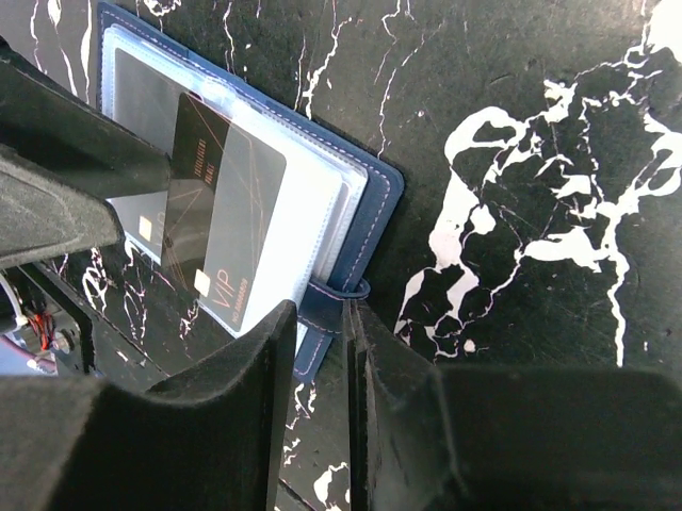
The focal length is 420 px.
* **range to the spot at pixel [342, 72]:** 13.1 centimeters
* **the spot at pixel [27, 367] depth (from camera):** 43.0 centimeters
* **the spot at pixel [319, 331] depth (from camera):** 16.3 centimeters
* **depth of the spot at pixel [341, 376]:** 17.7 centimeters
